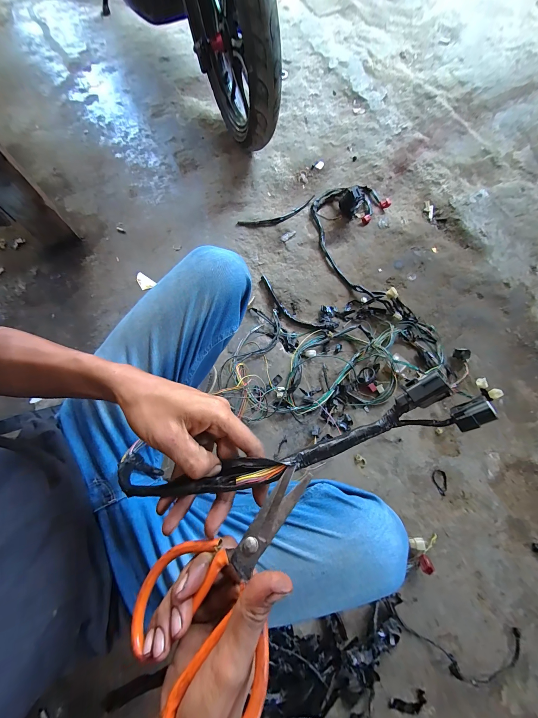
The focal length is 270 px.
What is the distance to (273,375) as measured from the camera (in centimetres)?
72.1

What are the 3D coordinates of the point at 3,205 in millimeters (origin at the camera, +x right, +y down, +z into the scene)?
(-656, -378, 662)

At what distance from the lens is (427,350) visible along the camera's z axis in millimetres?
739

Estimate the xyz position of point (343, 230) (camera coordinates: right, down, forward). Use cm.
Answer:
(24.3, -41.7, 87.5)

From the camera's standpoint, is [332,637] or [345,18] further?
[345,18]

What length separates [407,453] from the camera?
66.7cm

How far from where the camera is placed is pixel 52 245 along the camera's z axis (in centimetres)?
80.3

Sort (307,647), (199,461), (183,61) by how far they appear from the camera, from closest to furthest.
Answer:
(199,461) < (307,647) < (183,61)

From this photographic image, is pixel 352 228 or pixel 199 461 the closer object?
pixel 199 461

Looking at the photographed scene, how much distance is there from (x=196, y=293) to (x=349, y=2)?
68.14 inches

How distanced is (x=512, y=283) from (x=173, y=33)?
62.56 inches

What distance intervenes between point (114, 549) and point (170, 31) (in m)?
1.69

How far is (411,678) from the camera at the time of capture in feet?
1.79

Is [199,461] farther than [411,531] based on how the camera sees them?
No

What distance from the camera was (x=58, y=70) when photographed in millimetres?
1084

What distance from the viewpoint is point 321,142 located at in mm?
965

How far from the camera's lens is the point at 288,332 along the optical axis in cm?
77.5

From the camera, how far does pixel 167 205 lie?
878 millimetres

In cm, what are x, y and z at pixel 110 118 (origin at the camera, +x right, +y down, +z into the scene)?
(-58.1, -88.0, 98.1)

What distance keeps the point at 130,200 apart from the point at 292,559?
1.06 meters

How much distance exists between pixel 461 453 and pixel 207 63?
126.4 centimetres

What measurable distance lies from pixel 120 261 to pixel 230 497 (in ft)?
2.74

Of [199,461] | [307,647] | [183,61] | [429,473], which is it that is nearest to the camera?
[199,461]
